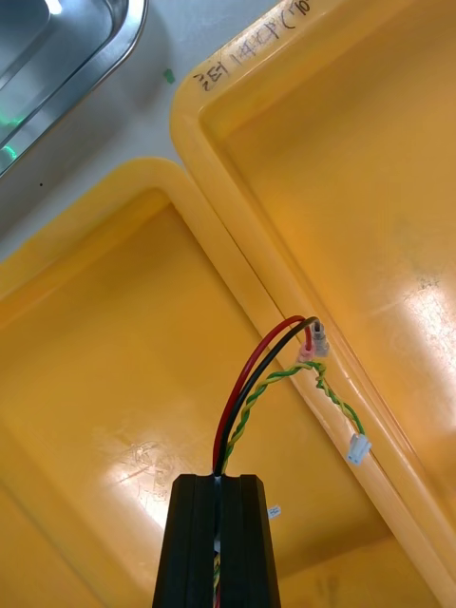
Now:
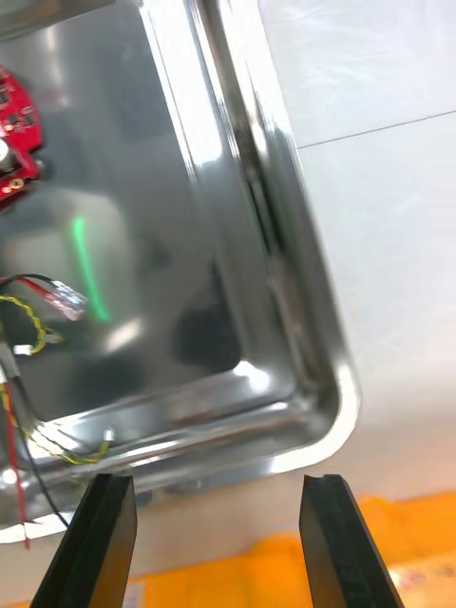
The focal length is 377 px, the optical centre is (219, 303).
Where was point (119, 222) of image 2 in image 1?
out of view
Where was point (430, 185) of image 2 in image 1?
out of view
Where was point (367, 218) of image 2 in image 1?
out of view
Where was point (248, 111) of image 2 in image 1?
out of view
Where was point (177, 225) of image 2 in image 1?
out of view
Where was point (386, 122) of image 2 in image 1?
out of view
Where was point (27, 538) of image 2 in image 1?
out of view
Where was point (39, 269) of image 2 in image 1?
out of view
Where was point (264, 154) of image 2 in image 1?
out of view
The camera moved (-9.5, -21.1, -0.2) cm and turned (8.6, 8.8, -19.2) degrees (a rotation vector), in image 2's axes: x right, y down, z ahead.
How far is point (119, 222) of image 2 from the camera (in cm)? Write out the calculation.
Same point in image 1: out of view, so can't triangulate
Depth: about 23.3 cm
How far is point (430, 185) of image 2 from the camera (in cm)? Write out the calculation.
Same point in image 1: out of view, so can't triangulate
Depth: about 23.1 cm
